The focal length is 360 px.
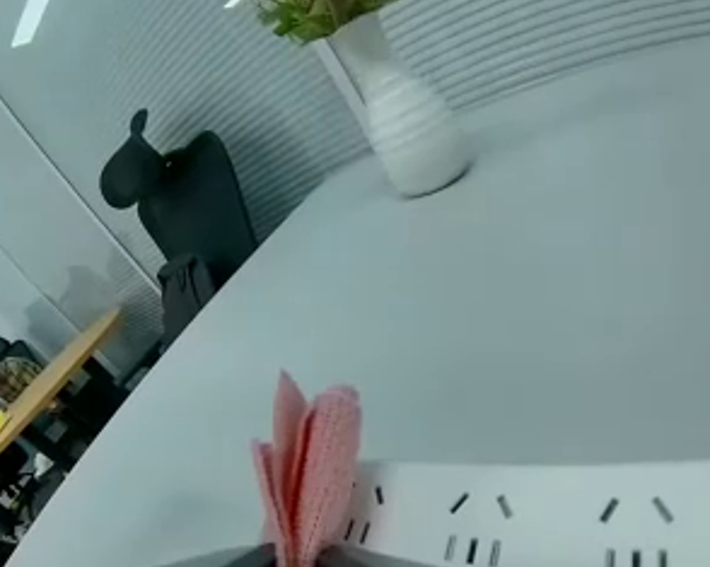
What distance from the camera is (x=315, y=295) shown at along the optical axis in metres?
0.371

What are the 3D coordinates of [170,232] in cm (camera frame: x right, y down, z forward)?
(-55.1, -17.2, 104.1)

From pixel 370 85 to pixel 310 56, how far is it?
540 millimetres

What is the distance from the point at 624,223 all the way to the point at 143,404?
0.489 m

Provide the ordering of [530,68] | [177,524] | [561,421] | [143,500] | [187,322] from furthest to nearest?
[187,322] > [530,68] > [143,500] > [177,524] > [561,421]

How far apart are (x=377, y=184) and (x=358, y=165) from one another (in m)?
0.279

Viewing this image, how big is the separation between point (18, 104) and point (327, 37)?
4.937 feet

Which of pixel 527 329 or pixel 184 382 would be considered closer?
pixel 527 329

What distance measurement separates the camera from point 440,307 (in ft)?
0.817

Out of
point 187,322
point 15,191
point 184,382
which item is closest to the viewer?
point 184,382

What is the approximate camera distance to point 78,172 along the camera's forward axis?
1.209m

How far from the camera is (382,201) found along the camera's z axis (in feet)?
1.718

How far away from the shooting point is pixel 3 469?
1.644 metres

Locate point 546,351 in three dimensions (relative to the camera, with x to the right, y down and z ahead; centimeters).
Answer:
(9.7, 3.0, 17.4)

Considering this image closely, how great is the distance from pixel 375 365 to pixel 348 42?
0.347m

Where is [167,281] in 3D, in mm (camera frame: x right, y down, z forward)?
(-558, -25, 1023)

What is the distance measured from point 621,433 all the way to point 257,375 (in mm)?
258

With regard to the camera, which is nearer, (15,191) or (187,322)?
(187,322)

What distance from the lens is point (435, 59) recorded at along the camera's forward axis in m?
0.741

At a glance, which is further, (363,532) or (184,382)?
(184,382)

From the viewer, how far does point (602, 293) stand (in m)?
0.187

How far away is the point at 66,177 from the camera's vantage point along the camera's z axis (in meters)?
1.241

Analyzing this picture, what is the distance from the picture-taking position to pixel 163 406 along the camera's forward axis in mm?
339
